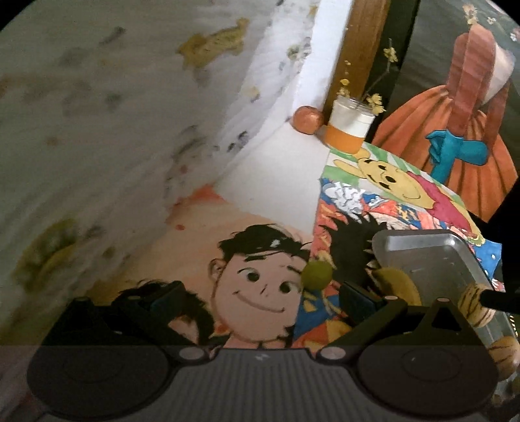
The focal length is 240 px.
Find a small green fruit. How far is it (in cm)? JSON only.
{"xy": [317, 275], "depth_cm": 18.8}
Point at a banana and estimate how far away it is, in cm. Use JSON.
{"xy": [395, 286], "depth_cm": 17.5}
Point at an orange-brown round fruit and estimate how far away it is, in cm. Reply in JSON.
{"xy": [307, 119], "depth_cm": 44.9}
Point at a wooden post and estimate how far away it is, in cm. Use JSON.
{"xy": [361, 49], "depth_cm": 38.0}
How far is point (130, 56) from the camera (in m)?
0.067
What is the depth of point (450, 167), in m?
0.614
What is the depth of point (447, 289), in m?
0.222
